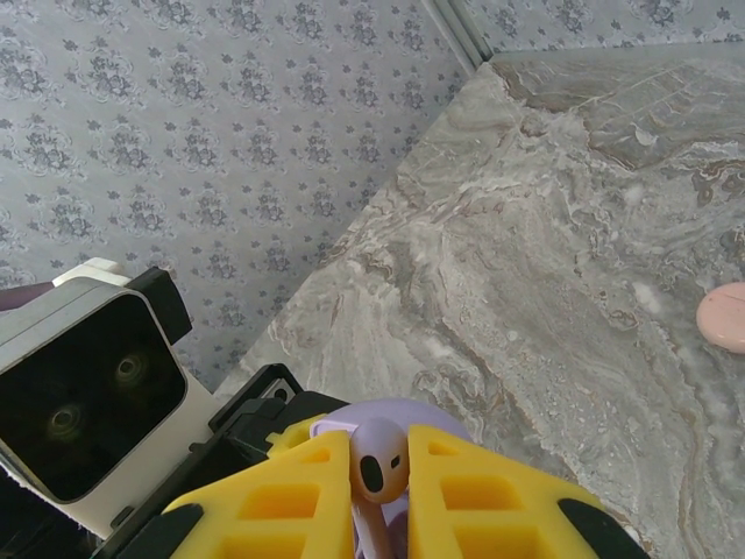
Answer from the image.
Query: From the camera, how far is the small round pinkish disc at 719,315? Reply in plain English.
Result: The estimated depth of the small round pinkish disc at 719,315 from the camera is 303 mm.
Query: Does the small round pinkish disc at 719,315 appear on the left or right relative to the tool tip? Reply in plain English.
Result: With respect to the fingers, the small round pinkish disc at 719,315 is located on the right.
